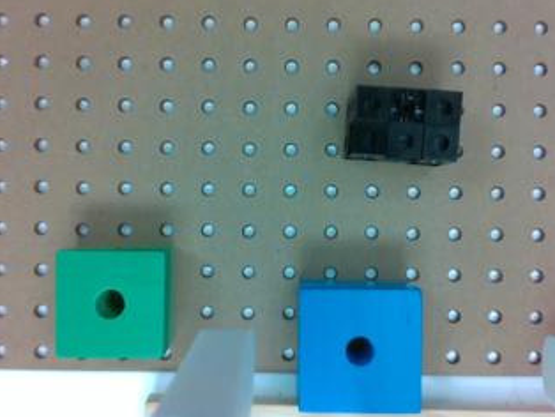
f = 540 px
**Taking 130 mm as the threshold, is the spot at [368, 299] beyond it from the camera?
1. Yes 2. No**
1

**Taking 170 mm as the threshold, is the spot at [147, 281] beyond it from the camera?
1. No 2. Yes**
2

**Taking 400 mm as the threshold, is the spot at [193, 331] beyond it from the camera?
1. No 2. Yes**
1

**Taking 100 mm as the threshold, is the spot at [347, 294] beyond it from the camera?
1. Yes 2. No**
1

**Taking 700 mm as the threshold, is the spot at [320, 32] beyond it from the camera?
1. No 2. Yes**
1

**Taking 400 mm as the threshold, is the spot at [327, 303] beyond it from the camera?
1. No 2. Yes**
1

